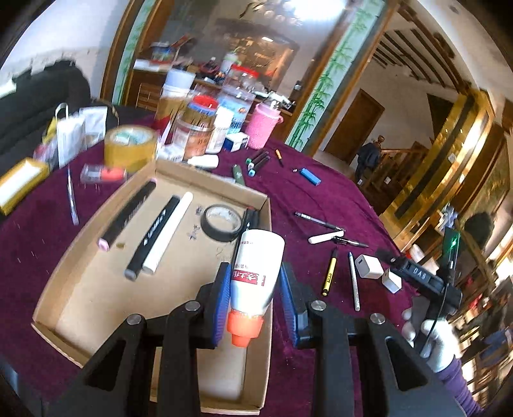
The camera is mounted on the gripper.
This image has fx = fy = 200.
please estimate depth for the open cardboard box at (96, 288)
approx. 14.5 cm

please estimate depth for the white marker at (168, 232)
approx. 22.4 cm

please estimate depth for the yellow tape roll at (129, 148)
approx. 26.9 cm

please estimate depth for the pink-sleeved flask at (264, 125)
approx. 55.3 cm

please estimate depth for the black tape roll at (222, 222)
approx. 29.2 cm

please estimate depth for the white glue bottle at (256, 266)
approx. 10.8 cm

